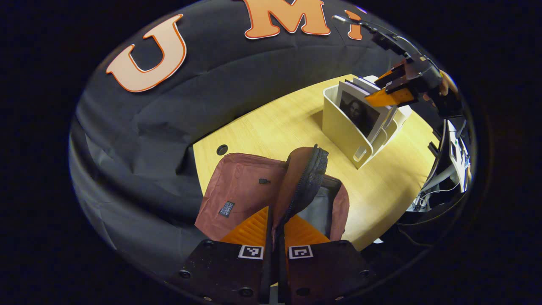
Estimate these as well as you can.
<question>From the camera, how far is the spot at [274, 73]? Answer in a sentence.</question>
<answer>The spot at [274, 73] lies at roughly 465 mm from the camera.</answer>
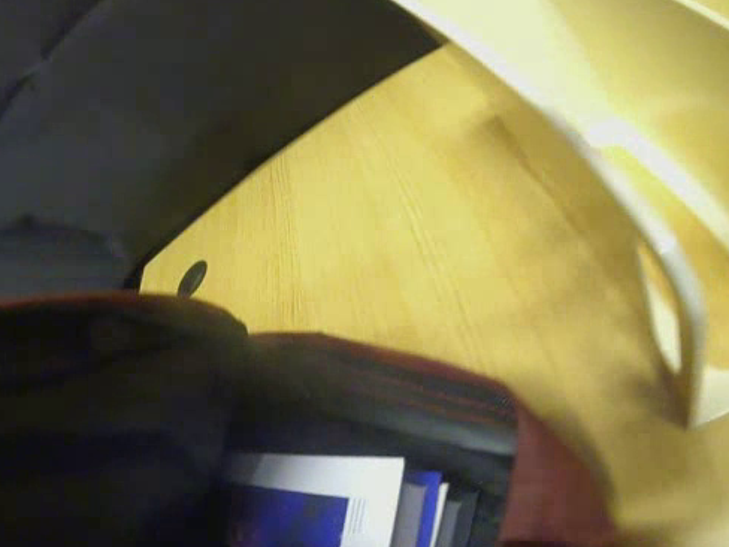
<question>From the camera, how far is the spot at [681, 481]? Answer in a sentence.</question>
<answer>The spot at [681, 481] lies at roughly 158 mm from the camera.</answer>
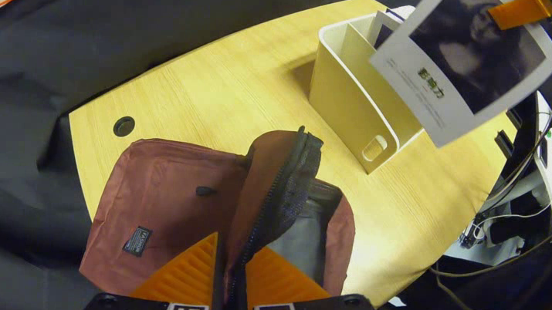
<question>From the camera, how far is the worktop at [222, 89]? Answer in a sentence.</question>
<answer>The worktop at [222, 89] lies at roughly 548 mm from the camera.</answer>
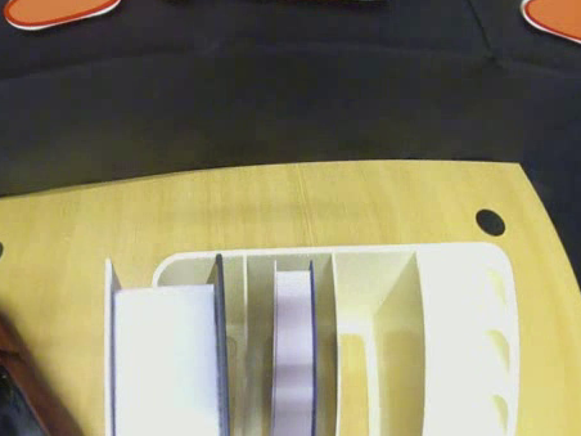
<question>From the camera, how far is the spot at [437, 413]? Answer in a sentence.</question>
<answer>The spot at [437, 413] lies at roughly 314 mm from the camera.</answer>
